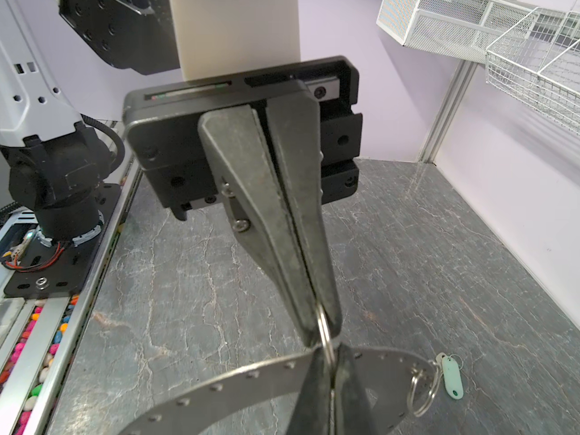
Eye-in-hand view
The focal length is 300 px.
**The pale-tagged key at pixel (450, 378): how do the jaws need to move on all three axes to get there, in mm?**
153 millimeters to the right, 276 millimeters down and 183 millimeters forward from the fingertips.

